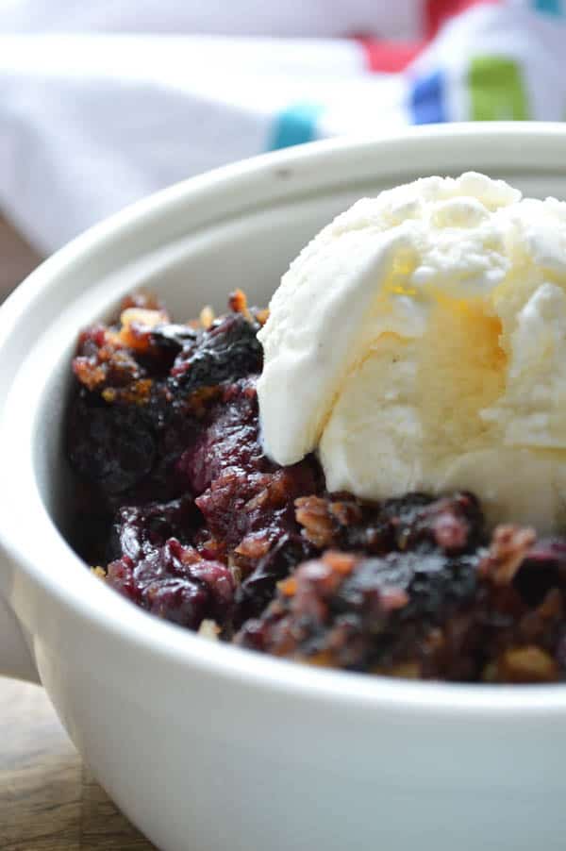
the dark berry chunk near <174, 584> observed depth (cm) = 29.2
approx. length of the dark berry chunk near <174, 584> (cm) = 2.0
